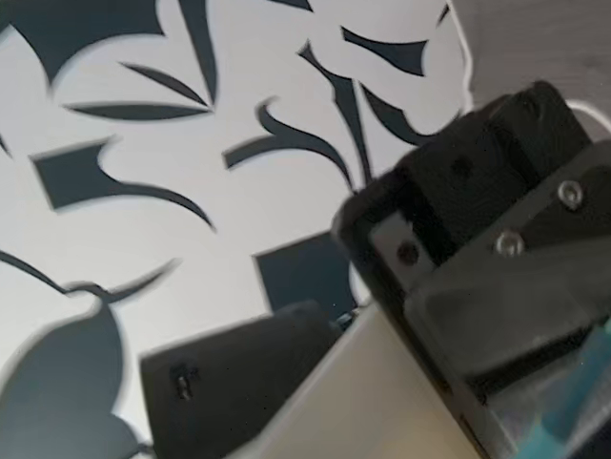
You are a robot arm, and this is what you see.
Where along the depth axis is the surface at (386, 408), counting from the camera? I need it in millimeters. Maybe 153 mm.
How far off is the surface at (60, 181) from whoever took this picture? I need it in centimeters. It's about 76.1 cm away.
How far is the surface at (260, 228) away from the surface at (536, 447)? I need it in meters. Somewhere around 0.705 m.
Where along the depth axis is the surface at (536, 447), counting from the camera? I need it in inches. Roughly 4.2 in from the viewpoint.
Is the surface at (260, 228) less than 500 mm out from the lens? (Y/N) N
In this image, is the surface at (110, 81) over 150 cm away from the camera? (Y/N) N
